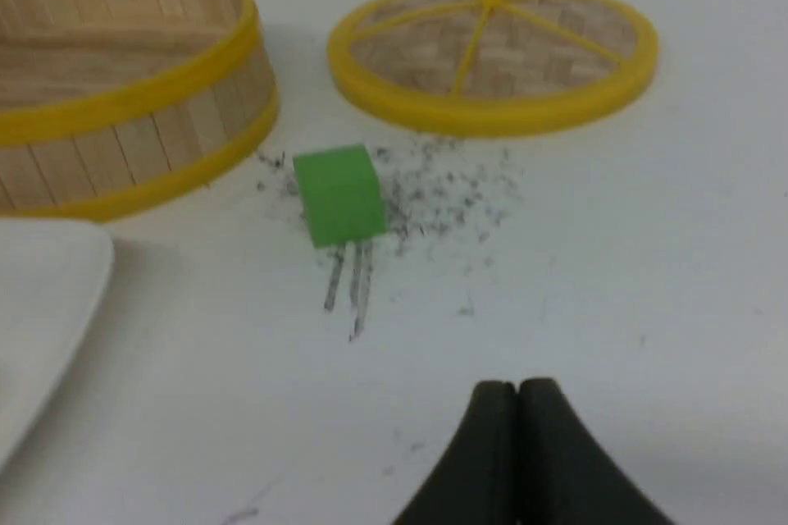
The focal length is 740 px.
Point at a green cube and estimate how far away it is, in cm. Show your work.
Location: (335, 175)
Endpoints: (331, 150), (350, 241)
Apparent size = √((350 - 331)² + (241 - 150)²) = 93 px
Real size ≈ 4.6 cm
Depth = focal length · real size / apparent size = 740 · 4.6 / 93 = 36.6 cm
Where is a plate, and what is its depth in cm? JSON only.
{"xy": [26, 267], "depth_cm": 33.1}
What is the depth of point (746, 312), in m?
0.317
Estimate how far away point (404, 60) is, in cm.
48.6
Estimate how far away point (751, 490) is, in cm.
24.8
